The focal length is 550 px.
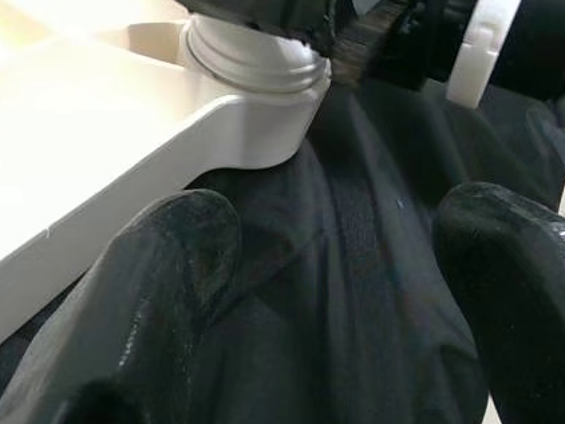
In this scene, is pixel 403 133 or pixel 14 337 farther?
pixel 403 133

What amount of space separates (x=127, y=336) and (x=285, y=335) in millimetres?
108

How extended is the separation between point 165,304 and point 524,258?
0.046 meters

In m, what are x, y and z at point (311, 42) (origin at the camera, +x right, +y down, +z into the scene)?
(0.007, -0.043, 0.135)

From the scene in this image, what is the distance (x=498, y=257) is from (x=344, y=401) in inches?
3.82

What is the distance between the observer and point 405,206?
0.210 meters

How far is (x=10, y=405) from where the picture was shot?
0.059 meters

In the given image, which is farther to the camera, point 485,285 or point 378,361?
point 378,361

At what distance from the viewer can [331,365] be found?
0.166 m

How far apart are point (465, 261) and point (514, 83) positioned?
0.077 meters

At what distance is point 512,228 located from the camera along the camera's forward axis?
0.077 meters

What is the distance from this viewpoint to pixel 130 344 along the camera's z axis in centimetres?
6.2

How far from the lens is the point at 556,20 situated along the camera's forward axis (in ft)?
0.418

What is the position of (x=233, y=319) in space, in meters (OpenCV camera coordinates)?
(-0.015, 0.031, 0.165)

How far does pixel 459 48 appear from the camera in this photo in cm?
12.9

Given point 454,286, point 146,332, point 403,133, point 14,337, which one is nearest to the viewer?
point 146,332

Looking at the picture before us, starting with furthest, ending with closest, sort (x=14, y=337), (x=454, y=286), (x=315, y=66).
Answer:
1. (x=315, y=66)
2. (x=14, y=337)
3. (x=454, y=286)

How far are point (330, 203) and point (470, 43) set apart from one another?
8.9cm

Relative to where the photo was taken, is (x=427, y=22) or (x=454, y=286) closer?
(x=454, y=286)

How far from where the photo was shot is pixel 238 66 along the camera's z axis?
0.572 ft

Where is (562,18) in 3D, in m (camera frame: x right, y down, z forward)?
(0.066, -0.046, 0.127)

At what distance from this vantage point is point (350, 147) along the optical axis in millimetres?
223
